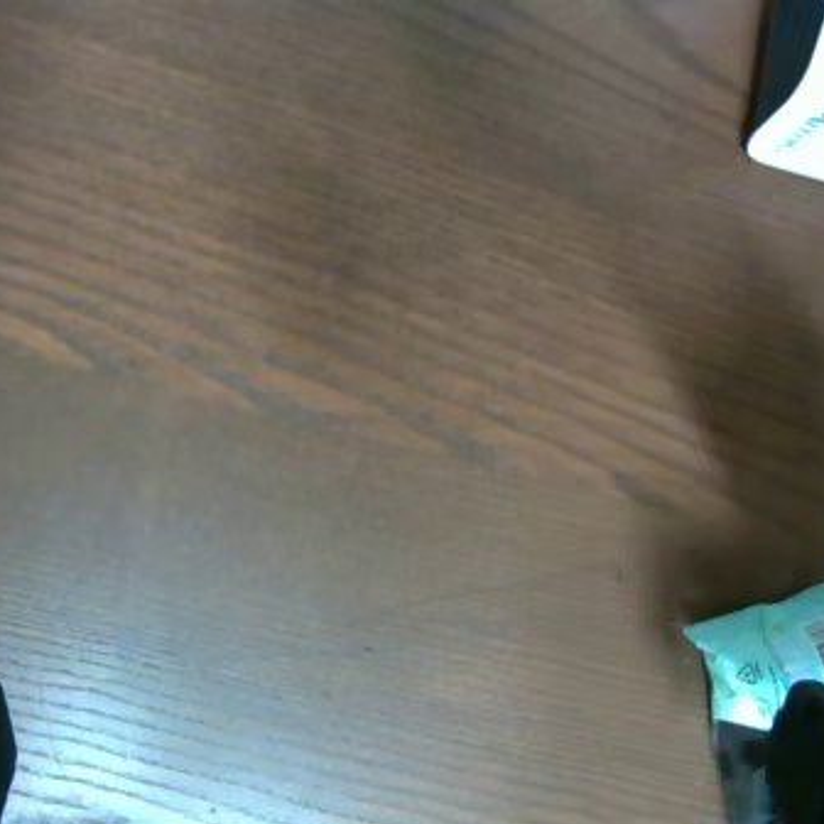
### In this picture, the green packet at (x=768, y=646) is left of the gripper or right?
right

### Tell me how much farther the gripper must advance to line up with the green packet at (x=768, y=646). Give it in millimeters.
206

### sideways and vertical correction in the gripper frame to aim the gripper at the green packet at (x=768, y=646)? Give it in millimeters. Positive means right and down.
171, 164

